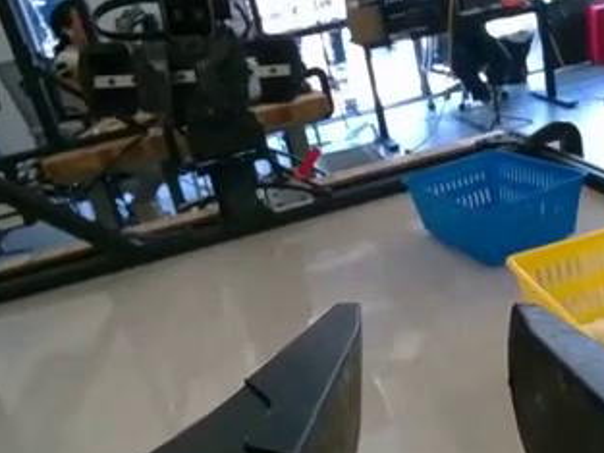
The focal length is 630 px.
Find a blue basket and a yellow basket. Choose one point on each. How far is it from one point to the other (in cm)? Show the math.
Blue basket: at (498, 214), depth: about 51.0 cm
Yellow basket: at (593, 276), depth: about 42.1 cm
Difference across the image: about 6.6 cm
Depth difference = 51.0 - 42.1 = 8.9 cm
Total distance = sqrt(difference across the image^2 + depth difference^2) = sqrt(6.6^2 + 8.9^2) = 11.1 cm
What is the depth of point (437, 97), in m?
3.498
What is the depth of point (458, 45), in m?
3.398
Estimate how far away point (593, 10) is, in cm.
361.2
